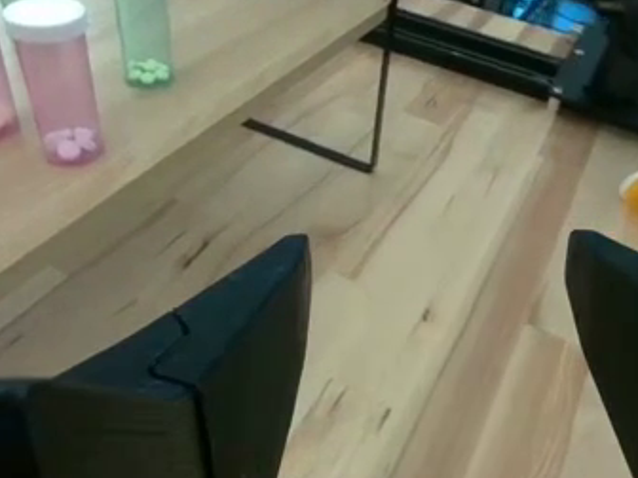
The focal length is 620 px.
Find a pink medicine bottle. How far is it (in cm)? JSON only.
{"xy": [44, 18], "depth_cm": 21.4}
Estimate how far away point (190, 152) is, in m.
0.272
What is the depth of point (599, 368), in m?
0.094
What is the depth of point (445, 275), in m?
0.421
